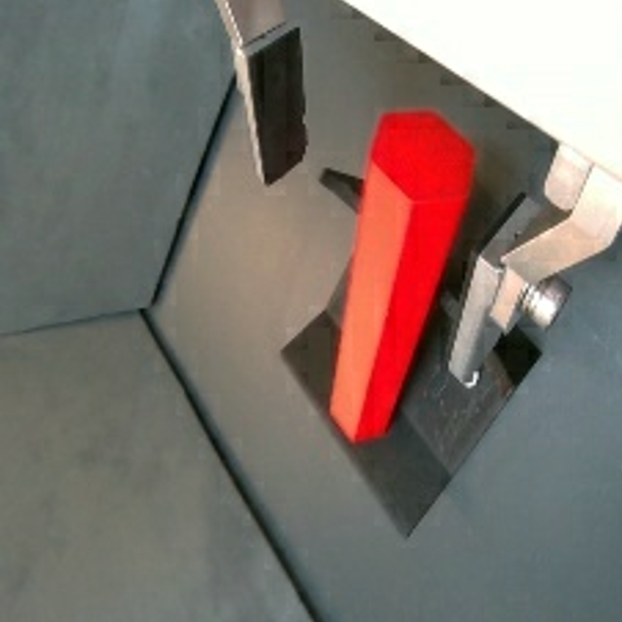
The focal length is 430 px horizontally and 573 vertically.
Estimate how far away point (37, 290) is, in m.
0.40
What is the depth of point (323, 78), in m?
0.30
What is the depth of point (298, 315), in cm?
32.6
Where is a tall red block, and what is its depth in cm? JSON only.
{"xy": [419, 169], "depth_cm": 14.9}
